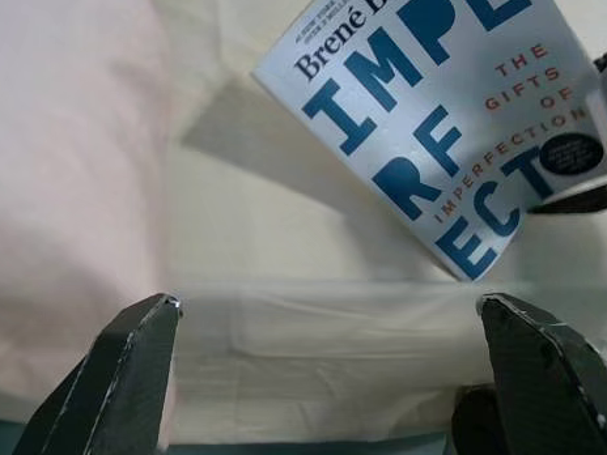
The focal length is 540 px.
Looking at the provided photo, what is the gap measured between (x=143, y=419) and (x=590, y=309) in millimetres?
378

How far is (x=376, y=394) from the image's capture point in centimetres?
42.7

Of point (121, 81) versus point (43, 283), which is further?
point (121, 81)

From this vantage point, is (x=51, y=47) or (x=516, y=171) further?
(x=516, y=171)

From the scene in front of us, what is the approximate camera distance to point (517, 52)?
30.3cm

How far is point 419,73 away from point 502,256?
0.143 meters

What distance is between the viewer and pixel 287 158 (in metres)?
0.375

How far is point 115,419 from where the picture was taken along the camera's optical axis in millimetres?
74

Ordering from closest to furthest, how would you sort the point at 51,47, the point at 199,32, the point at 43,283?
the point at 43,283 < the point at 51,47 < the point at 199,32

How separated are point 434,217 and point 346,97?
0.323 ft

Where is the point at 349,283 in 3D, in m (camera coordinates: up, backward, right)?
(-0.036, -0.342, 0.030)

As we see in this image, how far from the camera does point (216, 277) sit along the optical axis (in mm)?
327

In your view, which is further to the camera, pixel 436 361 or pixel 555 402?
pixel 436 361

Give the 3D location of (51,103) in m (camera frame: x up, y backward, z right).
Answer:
(0.057, -0.244, -0.116)

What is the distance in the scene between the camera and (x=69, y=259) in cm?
22.1

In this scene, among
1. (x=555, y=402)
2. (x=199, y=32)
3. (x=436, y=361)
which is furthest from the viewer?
(x=199, y=32)

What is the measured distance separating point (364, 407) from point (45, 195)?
0.326 m

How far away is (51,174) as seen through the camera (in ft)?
0.744

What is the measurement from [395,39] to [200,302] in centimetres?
19.1

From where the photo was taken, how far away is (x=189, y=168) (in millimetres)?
360

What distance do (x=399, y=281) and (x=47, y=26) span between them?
0.818ft

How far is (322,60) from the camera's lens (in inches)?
12.36

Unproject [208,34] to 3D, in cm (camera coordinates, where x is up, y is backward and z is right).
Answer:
(15.8, -44.2, -7.8)
